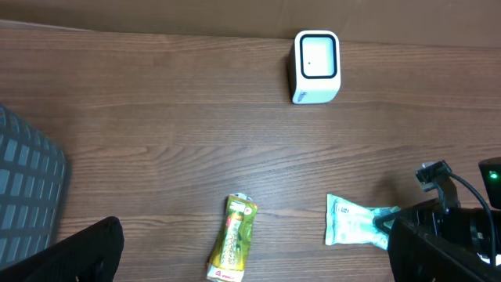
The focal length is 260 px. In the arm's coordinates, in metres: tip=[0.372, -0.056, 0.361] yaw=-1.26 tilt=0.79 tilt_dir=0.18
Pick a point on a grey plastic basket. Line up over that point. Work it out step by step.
Grey plastic basket: at (34, 161)
Going straight down, the gripper lands at: (222, 228)
Error right in the image ≈ -0.252 m
Error up in the image ≈ 0.080 m
Image right, in the arm's axes = (cos(yaw), sin(yaw)) = (cos(-1.26), sin(-1.26)) = (0.306, -0.952)
Image up, in the arm's axes = (-sin(yaw), cos(yaw)) = (0.952, 0.306)
Move = error right · image right + error up · image up = -0.252 · (0.306, -0.952) + 0.080 · (0.952, 0.306) = (-0.001, 0.264) m
Goal = tip + move = (0.372, -0.056) + (-0.001, 0.264) = (0.371, 0.208) m
Length of the move = √((-0.001)² + 0.264²) = 0.264 m
Lined up before moving (within 0.02 m)? 0.264 ≥ 0.02, so no
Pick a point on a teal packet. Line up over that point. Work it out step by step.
Teal packet: at (352, 229)
Going straight down, the gripper lands at: (222, 228)
Error right in the image ≈ 0.231 m
Error up in the image ≈ -0.001 m
Image right, in the arm's axes = (cos(yaw), sin(yaw)) = (cos(-1.26), sin(-1.26)) = (0.306, -0.952)
Image up, in the arm's axes = (-sin(yaw), cos(yaw)) = (0.952, 0.306)
Move = error right · image right + error up · image up = 0.231 · (0.306, -0.952) + (-0.001) · (0.952, 0.306) = (0.070, -0.220) m
Goal = tip + move = (0.372, -0.056) + (0.070, -0.220) = (0.442, -0.276) m
Length of the move = √(0.070² + (-0.220)²) = 0.231 m
Lined up before moving (within 0.02 m)? 0.231 ≥ 0.02, so no
